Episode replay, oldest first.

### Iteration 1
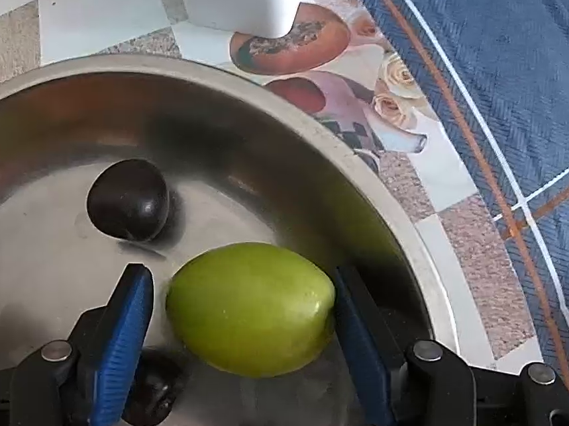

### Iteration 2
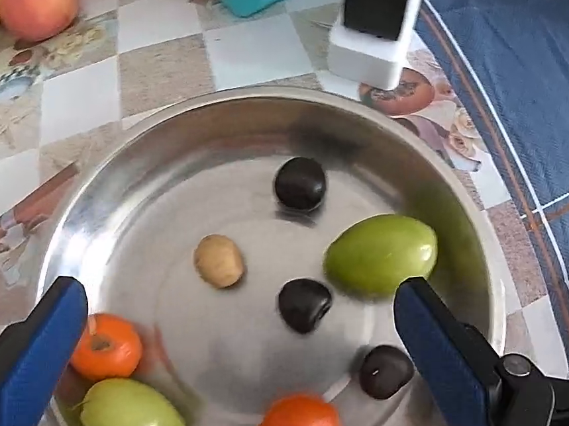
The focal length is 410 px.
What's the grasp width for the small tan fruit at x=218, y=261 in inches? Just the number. 1.1
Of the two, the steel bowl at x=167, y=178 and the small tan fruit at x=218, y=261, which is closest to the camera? small tan fruit
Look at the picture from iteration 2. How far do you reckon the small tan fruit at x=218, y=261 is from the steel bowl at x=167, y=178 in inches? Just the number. 2.5
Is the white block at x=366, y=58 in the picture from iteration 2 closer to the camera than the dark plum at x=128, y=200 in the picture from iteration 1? No.
